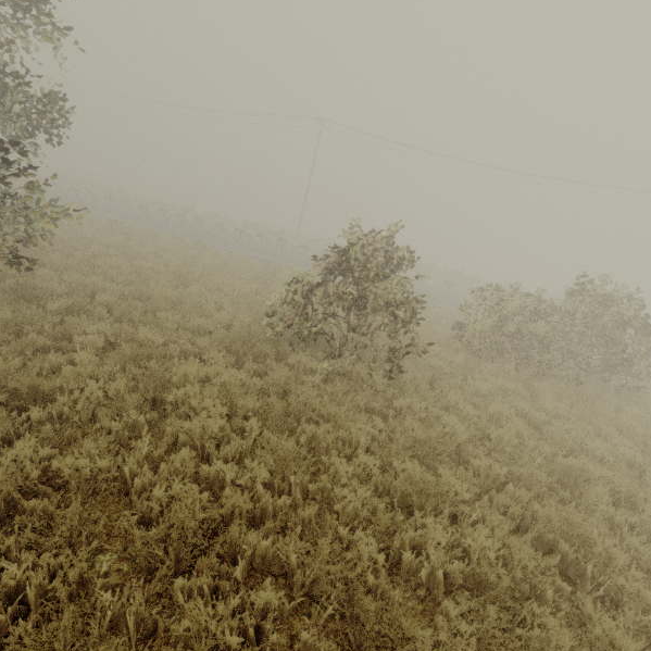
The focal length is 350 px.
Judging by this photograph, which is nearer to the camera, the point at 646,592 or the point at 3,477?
the point at 3,477

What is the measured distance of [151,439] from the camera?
5093 mm

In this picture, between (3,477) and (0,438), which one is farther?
(0,438)

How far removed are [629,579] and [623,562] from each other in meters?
0.18

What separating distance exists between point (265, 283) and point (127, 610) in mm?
14099

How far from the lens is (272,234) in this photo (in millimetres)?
33902

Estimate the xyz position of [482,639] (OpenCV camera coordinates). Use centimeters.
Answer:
(152, 304, 337)

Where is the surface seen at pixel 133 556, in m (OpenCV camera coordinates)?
(-1.91, 2.30, 3.48)

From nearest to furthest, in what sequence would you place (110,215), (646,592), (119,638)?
(119,638), (646,592), (110,215)

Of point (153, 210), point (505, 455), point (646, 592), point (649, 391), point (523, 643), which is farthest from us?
point (153, 210)

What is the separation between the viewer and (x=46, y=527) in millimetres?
3615

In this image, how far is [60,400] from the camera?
4935mm

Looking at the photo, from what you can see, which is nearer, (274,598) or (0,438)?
(274,598)

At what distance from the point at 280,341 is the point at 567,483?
6.30 metres

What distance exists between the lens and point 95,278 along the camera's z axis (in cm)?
1013

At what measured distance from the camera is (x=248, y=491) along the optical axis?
14.9ft

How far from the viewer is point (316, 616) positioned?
328 cm

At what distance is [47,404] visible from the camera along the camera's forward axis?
5394 millimetres

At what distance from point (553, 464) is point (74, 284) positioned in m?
11.6

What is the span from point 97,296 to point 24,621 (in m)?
7.74

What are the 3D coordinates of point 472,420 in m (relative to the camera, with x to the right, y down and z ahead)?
(3.13, 2.01, 7.40)

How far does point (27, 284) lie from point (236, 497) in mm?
7485

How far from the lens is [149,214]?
3343 cm
